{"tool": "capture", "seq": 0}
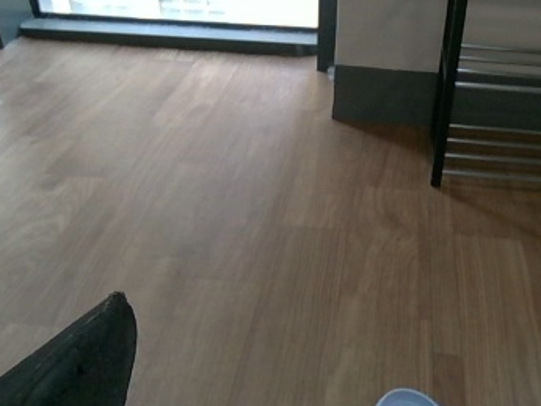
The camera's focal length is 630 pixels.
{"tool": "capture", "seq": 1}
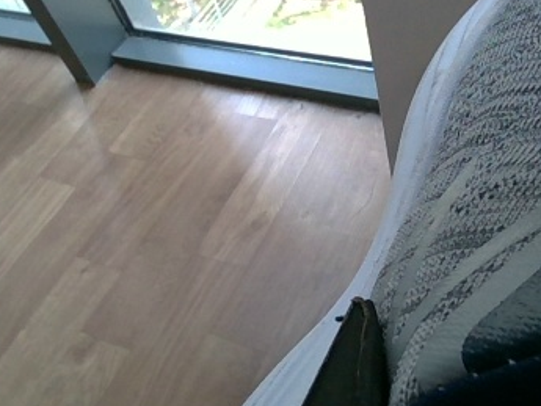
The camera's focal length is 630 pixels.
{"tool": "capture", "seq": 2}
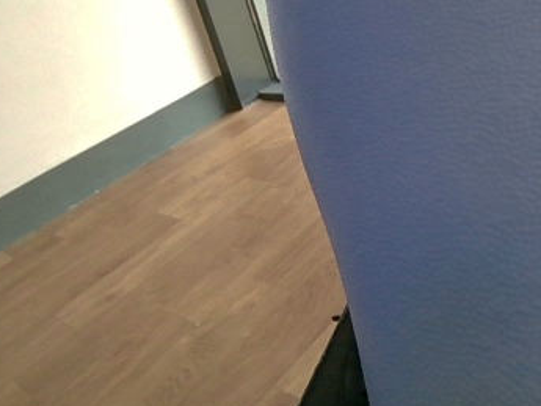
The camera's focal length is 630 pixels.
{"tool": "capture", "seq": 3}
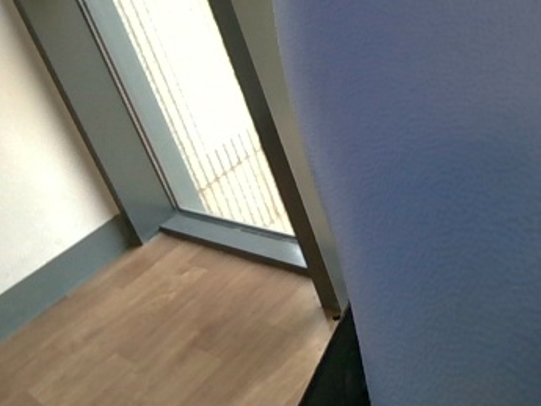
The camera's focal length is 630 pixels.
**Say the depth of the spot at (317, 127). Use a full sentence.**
The range from the camera to the spot at (317, 127) is 0.076m.

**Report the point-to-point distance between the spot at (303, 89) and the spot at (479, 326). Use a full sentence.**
The distance of the spot at (303, 89) from the spot at (479, 326) is about 0.035m.

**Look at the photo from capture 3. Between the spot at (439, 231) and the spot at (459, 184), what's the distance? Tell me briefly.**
The spot at (439, 231) and the spot at (459, 184) are 0.006m apart.

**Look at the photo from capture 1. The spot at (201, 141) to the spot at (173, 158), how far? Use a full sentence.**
As the crow flies, the spot at (201, 141) to the spot at (173, 158) is 0.068m.

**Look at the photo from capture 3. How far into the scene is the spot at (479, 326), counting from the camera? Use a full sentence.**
The spot at (479, 326) has a depth from the camera of 0.066m.

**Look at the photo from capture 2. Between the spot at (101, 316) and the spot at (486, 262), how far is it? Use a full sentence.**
The straight-line distance between the spot at (486, 262) and the spot at (101, 316) is 1.323m.

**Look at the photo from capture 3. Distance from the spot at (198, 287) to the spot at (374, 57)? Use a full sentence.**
The direct distance between the spot at (374, 57) and the spot at (198, 287) works out to 1.315m.

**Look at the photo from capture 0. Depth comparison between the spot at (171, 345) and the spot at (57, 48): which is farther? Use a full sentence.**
Seen from the camera, of the spot at (171, 345) and the spot at (57, 48) the further one is the spot at (57, 48).

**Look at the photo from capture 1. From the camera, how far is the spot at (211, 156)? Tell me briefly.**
The spot at (211, 156) lies at roughly 1.284m from the camera.

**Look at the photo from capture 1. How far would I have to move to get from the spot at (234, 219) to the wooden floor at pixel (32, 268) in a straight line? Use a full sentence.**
distance from the spot at (234, 219) to the wooden floor at pixel (32, 268) is roughly 0.385m

